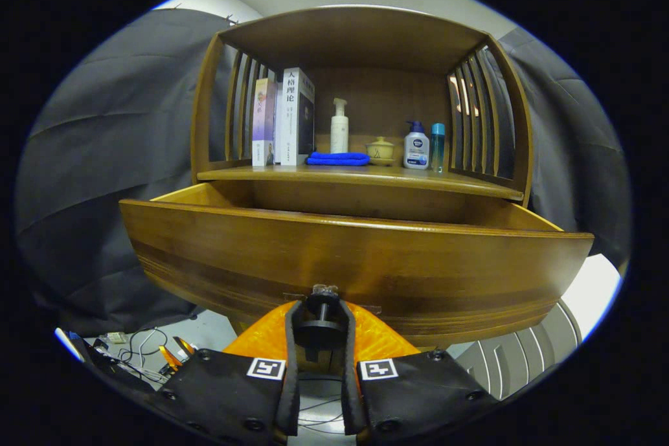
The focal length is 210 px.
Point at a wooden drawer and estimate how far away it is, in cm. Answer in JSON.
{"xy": [447, 257], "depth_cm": 11.7}
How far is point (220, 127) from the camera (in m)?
0.782
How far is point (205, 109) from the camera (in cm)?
28.3
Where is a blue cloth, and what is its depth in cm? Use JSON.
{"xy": [321, 158], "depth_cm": 44.0}
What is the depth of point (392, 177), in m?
0.252
